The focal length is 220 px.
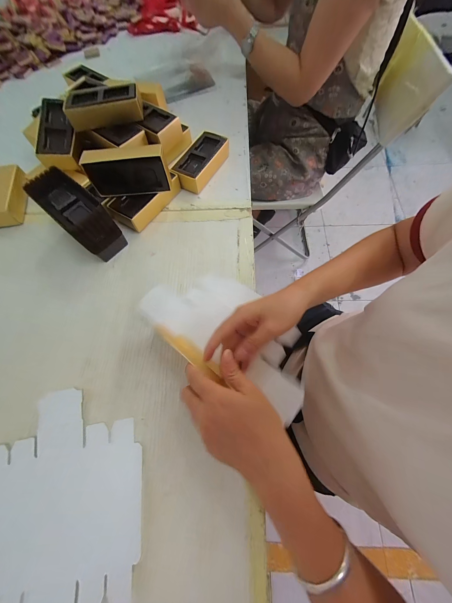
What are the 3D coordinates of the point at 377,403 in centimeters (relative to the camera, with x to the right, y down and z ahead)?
(13.6, 9.2, 19.5)

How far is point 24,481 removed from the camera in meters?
0.244

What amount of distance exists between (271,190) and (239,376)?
66.8 cm

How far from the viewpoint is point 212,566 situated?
218mm

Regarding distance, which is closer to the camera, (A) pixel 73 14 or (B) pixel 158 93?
(B) pixel 158 93

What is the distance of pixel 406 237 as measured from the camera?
0.944ft

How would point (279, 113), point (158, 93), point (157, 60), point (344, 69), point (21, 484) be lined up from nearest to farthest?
point (21, 484)
point (158, 93)
point (344, 69)
point (157, 60)
point (279, 113)

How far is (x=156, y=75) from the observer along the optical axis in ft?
1.667

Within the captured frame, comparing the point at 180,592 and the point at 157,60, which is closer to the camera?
the point at 180,592

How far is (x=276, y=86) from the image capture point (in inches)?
19.56

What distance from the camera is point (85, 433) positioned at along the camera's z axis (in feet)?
0.853

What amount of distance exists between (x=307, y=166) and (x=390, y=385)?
689 mm

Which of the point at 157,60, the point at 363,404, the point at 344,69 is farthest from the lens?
the point at 157,60

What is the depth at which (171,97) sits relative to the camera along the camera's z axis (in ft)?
1.604

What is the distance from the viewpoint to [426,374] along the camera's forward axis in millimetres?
166

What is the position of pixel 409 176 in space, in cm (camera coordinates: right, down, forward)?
(112.4, -76.7, 132.7)

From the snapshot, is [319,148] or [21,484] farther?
[319,148]

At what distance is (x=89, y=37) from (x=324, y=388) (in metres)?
1.057

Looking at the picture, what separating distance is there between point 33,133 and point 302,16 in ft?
1.955

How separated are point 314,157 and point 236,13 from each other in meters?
0.356

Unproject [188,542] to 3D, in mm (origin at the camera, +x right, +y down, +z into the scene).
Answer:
(-38, 246, 221)

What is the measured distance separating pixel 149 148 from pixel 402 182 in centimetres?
164.7

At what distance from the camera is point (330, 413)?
0.839ft
